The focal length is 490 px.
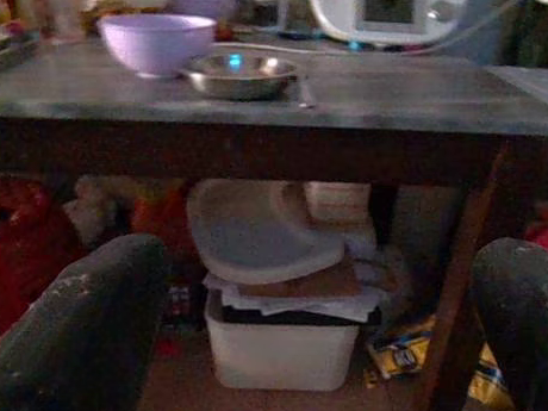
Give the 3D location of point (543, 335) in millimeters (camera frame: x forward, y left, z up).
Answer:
(70, -40, -19)

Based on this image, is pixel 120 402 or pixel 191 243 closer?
pixel 120 402

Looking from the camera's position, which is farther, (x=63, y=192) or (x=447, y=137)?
(x=63, y=192)

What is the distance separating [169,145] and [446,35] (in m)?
0.553

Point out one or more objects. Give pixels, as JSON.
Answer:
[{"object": "metal bowl", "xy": [238, 74]}]

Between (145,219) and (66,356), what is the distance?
108.0 centimetres

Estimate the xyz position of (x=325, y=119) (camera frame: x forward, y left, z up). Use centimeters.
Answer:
(51.2, -5.4, 8.9)

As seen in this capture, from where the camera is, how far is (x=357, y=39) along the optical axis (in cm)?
84.2

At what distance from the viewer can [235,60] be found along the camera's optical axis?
2.017 feet

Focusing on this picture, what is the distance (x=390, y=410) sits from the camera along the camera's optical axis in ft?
3.329

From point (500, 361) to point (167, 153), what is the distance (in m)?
0.485

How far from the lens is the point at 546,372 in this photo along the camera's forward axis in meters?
0.069

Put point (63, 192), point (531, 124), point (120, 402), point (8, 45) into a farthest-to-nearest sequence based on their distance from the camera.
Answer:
point (63, 192) > point (8, 45) > point (531, 124) > point (120, 402)

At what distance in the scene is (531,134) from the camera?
516 millimetres

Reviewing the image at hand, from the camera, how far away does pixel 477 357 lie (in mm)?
719

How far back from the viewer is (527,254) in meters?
0.085

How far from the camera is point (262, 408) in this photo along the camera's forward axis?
3.335 feet

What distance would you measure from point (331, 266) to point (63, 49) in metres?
0.630
